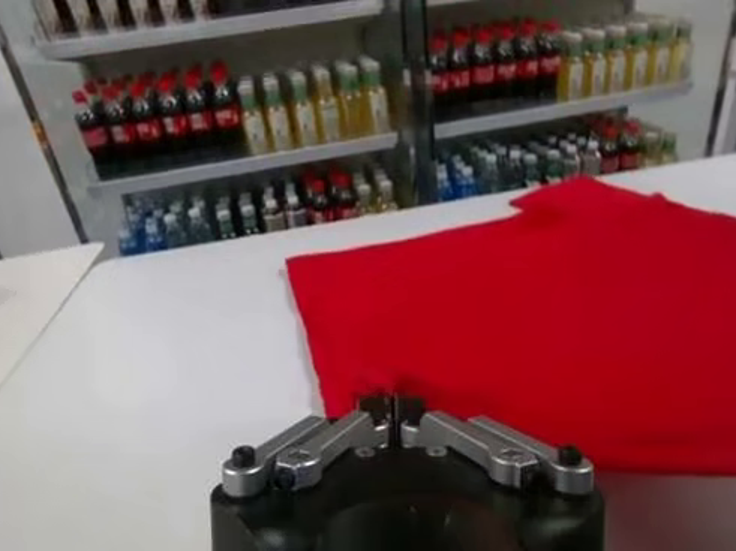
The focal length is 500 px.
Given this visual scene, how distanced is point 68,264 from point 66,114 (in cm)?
83.4

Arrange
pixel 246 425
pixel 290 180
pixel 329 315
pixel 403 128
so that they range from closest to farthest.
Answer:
pixel 246 425, pixel 329 315, pixel 403 128, pixel 290 180

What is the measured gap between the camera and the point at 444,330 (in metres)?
0.450

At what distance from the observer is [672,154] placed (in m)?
1.671

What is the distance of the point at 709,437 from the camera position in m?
0.310

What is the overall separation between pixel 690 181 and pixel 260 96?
108.7 centimetres

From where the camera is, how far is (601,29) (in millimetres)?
1502

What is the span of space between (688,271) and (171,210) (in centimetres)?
136.1

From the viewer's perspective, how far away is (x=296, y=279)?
557 mm

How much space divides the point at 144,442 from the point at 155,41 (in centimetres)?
116.1

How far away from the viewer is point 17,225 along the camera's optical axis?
195.0cm

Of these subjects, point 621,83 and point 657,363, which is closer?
point 657,363

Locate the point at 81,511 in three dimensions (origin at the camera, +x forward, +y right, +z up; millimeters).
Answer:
(327, -195, -160)

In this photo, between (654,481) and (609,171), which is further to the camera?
(609,171)

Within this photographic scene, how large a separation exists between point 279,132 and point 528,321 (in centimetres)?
112.1

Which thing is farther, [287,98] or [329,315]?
[287,98]

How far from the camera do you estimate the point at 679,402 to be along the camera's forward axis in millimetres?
344

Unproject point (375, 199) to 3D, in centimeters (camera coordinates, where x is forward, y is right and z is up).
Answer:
(154.9, 2.2, 23.5)

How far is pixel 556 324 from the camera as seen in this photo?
0.442 m

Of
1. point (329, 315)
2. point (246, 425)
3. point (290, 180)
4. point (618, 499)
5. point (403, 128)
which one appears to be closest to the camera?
point (618, 499)

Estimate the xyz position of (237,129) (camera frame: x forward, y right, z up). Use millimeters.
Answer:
(1386, -367, 409)

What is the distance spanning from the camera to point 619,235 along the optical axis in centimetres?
57.1

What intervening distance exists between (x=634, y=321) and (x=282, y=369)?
31.2 centimetres
